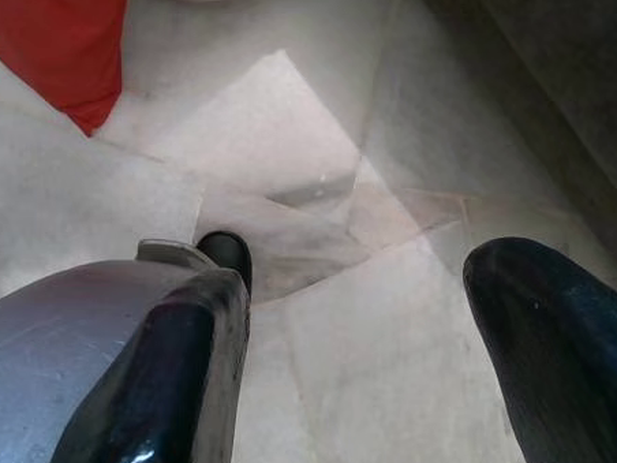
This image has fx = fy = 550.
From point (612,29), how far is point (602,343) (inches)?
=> 11.3in
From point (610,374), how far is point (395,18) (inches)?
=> 24.3in
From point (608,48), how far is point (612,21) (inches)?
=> 0.6in
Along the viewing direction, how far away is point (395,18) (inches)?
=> 24.5in
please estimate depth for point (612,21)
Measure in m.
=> 0.294m
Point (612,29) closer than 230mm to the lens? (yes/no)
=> No
